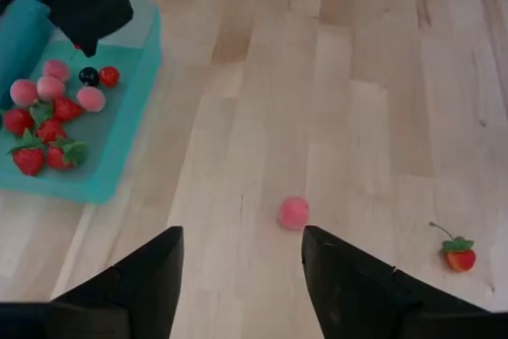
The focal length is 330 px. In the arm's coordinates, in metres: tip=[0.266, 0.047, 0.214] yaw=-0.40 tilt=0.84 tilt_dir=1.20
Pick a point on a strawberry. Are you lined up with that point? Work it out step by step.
Strawberry: at (460, 257)
Where the gripper would land, going straight down: (232, 320)
Error right in the picture ≈ 0.221 m
Error up in the picture ≈ 0.054 m
Picture right, in the arm's axes = (cos(yaw), sin(yaw)) = (cos(-0.40), sin(-0.40)) = (0.921, -0.389)
Picture up, in the arm's axes = (-sin(yaw), cos(yaw)) = (0.389, 0.921)
Move = error right × picture right + error up × picture up = 0.221 × (0.921, -0.389) + 0.054 × (0.389, 0.921) = (0.225, -0.036) m
Target = tip + move = (0.266, 0.047) + (0.225, -0.036) = (0.491, 0.011) m
Distance to move = √(0.225² + (-0.036)²) = 0.228 m
Lined up (within 0.02 m)? 0.228 ≥ 0.02, so no
